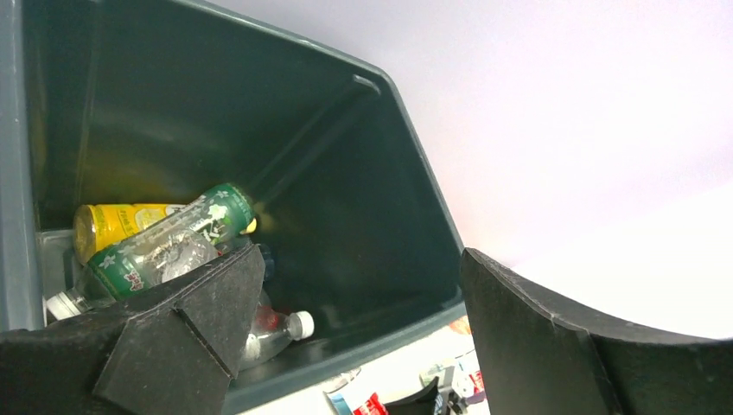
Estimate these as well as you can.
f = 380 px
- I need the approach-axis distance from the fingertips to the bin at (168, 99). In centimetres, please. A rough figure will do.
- 20 centimetres
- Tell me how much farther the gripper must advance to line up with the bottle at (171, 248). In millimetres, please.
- 129 millimetres
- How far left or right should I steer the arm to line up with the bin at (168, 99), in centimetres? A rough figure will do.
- 18 centimetres left
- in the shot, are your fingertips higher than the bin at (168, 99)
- no
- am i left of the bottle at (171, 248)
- no
